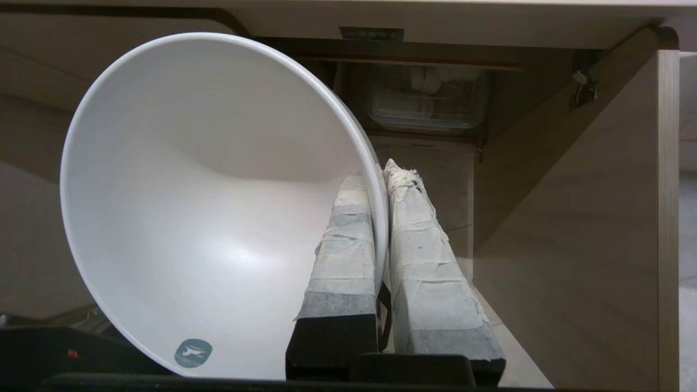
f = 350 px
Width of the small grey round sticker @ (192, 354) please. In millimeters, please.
12 mm
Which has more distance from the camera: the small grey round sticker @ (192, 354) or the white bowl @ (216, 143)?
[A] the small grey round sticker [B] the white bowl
[B]
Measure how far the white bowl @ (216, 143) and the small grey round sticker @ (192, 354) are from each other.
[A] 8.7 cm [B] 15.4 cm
[A]
